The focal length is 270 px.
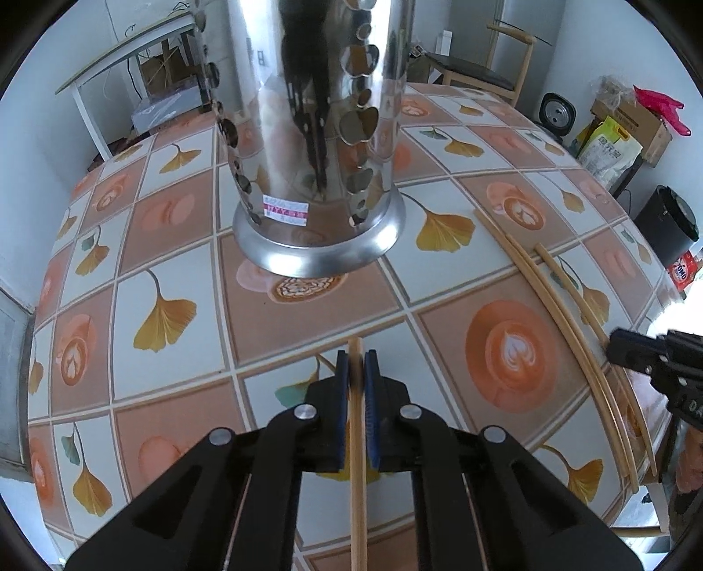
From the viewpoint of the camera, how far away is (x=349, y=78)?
0.07 metres

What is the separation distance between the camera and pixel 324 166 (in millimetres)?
104

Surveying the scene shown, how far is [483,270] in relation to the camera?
15.8cm

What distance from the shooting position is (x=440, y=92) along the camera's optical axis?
32.8 cm

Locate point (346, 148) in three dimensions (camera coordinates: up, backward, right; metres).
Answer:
(0.060, -0.099, -0.002)

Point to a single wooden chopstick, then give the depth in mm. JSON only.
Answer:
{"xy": [356, 461], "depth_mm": 106}

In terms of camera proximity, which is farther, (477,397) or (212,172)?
(212,172)

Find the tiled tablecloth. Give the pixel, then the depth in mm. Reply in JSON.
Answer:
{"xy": [176, 246], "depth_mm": 165}

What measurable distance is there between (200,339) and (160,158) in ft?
0.83

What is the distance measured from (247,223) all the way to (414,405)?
0.463 ft

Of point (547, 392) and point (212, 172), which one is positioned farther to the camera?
point (212, 172)

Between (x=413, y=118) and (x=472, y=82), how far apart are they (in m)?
0.88

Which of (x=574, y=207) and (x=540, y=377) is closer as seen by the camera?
(x=540, y=377)

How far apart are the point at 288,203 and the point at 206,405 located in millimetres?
109

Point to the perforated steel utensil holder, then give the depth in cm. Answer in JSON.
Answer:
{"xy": [308, 132], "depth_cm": 8.8}

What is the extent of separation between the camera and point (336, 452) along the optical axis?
66mm

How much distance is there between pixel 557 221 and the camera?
190mm

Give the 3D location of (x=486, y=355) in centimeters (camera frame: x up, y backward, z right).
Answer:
(-3.2, -13.1, 7.3)

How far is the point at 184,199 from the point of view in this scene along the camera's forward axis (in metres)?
0.19

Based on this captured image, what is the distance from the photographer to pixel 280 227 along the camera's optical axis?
0.14 metres
